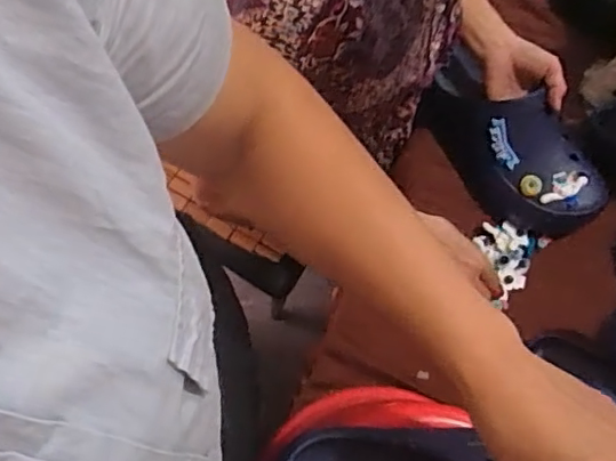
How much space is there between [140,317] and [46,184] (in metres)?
0.06

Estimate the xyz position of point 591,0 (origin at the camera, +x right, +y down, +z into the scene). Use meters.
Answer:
(0.405, -0.330, 0.941)

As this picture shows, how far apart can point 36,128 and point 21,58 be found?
0.02 metres

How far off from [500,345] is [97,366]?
0.24m

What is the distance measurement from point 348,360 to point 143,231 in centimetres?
58.5

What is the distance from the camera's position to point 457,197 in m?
0.87

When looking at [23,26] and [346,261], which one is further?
[346,261]

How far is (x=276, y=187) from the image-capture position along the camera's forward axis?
367 mm

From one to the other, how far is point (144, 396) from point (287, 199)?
6.60 inches

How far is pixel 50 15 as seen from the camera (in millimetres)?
186

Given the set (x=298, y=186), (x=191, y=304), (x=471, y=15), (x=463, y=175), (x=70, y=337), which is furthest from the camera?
(x=463, y=175)

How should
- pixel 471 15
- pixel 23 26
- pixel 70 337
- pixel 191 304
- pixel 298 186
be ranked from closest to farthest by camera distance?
1. pixel 23 26
2. pixel 70 337
3. pixel 191 304
4. pixel 298 186
5. pixel 471 15

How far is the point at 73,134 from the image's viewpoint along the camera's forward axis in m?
0.20

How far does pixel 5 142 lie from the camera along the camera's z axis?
18.1cm

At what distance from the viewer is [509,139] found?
0.79 metres

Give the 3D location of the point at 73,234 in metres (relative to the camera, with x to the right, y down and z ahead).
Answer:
(-0.076, 0.001, 0.207)

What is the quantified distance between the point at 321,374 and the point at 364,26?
0.42 metres

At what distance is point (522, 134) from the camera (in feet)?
2.57

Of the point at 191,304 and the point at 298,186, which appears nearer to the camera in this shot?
the point at 191,304

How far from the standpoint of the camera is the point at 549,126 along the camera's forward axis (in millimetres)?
794

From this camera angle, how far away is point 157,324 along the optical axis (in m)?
0.24

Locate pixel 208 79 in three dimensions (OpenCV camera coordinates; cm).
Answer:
(-4.6, -7.1, 29.8)

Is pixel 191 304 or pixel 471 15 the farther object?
pixel 471 15
